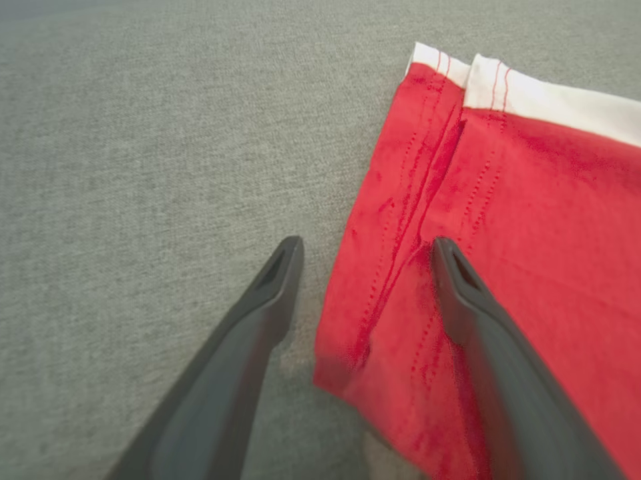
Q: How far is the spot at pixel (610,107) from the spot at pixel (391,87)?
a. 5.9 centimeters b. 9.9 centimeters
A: b.
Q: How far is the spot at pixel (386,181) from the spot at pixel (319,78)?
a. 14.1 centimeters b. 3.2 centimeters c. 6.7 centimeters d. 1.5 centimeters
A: c.
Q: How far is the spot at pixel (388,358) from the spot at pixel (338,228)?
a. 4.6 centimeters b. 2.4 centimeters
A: a.
